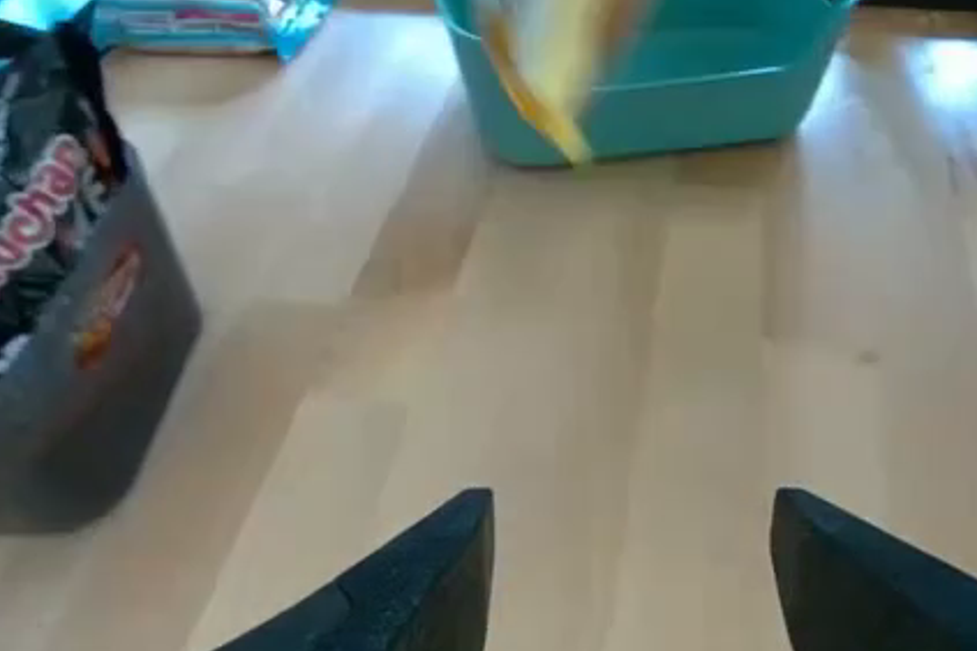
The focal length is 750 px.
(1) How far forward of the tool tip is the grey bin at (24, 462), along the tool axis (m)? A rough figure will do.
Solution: 0.13 m
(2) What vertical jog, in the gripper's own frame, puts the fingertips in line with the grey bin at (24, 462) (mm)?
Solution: 54 mm down
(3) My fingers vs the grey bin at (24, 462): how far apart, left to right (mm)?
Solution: 192 mm to the left
